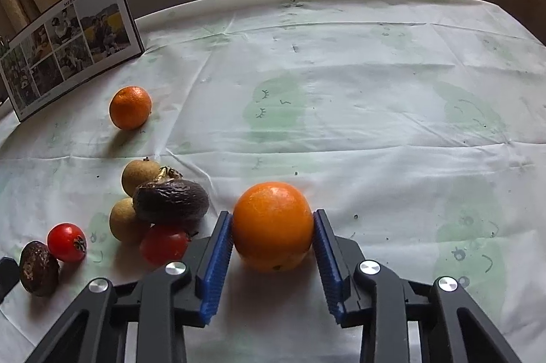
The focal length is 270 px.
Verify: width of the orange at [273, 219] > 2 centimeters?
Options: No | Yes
Yes
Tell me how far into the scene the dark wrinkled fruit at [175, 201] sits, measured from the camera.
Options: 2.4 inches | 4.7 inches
4.7 inches
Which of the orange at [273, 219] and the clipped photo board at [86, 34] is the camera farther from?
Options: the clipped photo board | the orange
the clipped photo board
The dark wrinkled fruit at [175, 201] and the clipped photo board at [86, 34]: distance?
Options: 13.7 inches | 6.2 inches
13.7 inches
